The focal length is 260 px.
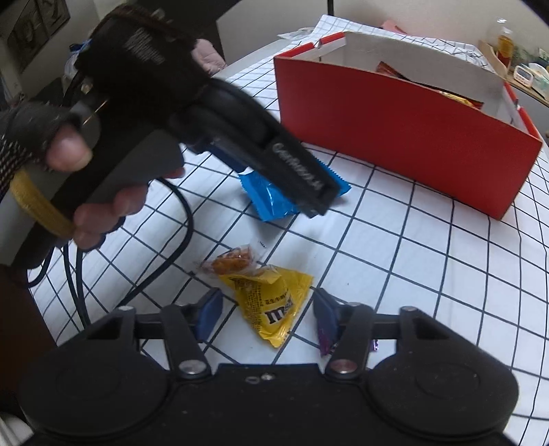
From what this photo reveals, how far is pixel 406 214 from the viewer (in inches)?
8.49

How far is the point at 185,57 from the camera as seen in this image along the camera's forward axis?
76 mm

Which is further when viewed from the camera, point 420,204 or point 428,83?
point 428,83

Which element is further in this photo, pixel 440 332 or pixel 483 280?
pixel 483 280

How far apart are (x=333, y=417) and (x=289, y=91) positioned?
28.2 centimetres

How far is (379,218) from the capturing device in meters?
0.218

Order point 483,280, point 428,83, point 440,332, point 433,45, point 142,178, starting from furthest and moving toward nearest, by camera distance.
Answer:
1. point 433,45
2. point 428,83
3. point 483,280
4. point 142,178
5. point 440,332

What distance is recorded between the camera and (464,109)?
0.467ft

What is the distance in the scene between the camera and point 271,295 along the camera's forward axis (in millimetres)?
157

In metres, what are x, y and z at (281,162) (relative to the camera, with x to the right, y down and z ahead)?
(0.005, -0.032, 0.111)

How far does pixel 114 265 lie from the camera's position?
226mm

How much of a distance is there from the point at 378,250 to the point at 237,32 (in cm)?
134.7

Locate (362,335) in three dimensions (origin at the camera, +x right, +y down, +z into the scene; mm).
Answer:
(28, 31, 70)

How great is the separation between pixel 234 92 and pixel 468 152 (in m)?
0.208

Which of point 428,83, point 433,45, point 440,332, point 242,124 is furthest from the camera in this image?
point 433,45

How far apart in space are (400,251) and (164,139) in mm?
192

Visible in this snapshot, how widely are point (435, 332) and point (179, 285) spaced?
190 mm

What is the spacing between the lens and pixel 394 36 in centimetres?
62.5

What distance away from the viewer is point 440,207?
0.215m

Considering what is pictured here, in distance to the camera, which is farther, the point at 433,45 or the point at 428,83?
the point at 433,45

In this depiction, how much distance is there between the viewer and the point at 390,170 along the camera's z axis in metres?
0.251

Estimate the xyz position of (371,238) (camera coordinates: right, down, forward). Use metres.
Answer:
(0.087, 0.004, 0.207)

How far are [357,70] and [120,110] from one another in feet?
0.625
